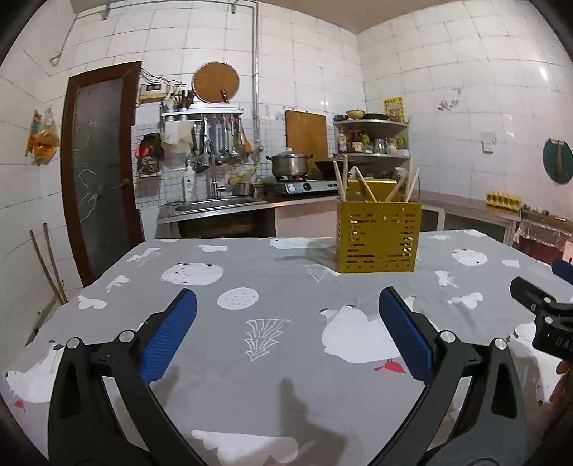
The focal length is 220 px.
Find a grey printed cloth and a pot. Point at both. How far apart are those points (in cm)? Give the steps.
Grey printed cloth: at (289, 367), depth ~ 18.8 cm
Pot: at (287, 164), depth ~ 140.8 cm
Offset across the image ~ 55.6 cm
Depth offset = 140.8 - 18.8 = 122.0 cm
Straight-line distance = sqrt(offset across the image**2 + depth offset**2) = sqrt(55.6**2 + 122.0**2) = 134.1 cm
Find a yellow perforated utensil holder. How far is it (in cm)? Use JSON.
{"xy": [376, 235], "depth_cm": 36.5}
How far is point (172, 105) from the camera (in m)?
1.203
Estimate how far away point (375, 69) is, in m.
1.874
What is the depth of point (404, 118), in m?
1.788
